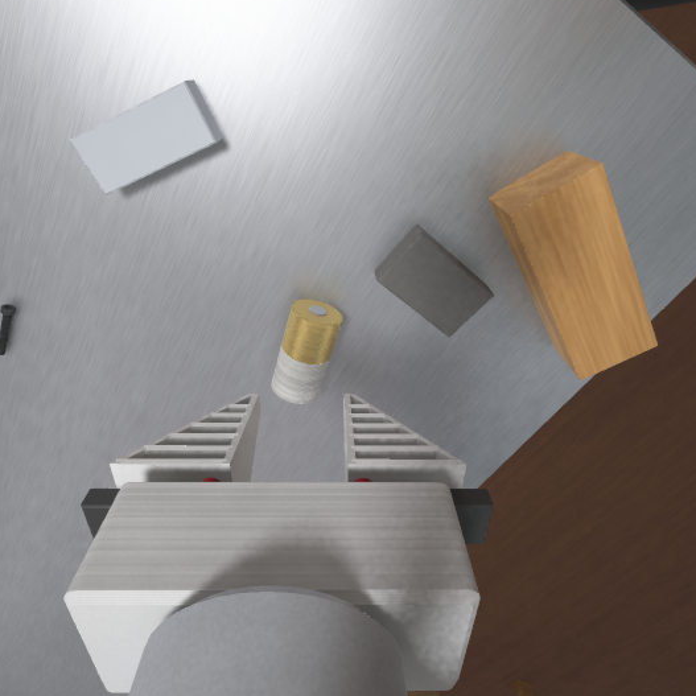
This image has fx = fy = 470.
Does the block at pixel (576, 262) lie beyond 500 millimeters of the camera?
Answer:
no
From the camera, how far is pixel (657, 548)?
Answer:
1949 millimeters
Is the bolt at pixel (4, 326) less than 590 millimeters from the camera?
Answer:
yes
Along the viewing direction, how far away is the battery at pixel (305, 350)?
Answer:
286 millimeters
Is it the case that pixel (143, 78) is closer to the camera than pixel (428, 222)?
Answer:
yes
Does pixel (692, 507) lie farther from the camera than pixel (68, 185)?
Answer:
yes
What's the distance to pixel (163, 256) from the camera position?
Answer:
285 millimeters
